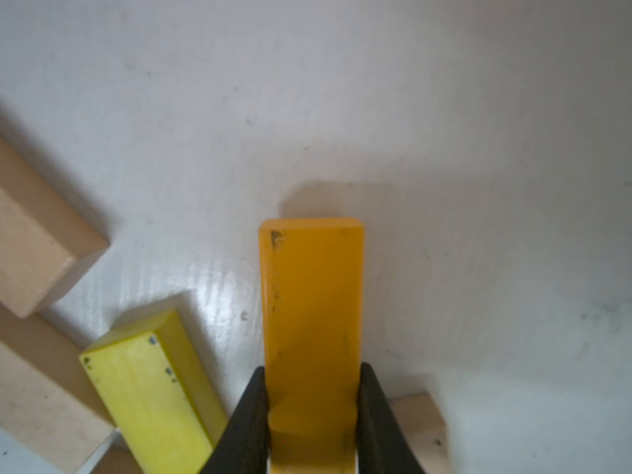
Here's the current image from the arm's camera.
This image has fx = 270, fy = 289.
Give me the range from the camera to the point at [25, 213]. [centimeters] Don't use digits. Seven centimetres.
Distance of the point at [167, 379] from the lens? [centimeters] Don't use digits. Nine centimetres.
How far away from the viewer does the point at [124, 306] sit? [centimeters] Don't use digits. Nine centimetres.
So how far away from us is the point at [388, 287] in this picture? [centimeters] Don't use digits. Ten centimetres.
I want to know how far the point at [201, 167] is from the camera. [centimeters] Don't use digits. Eight centimetres.
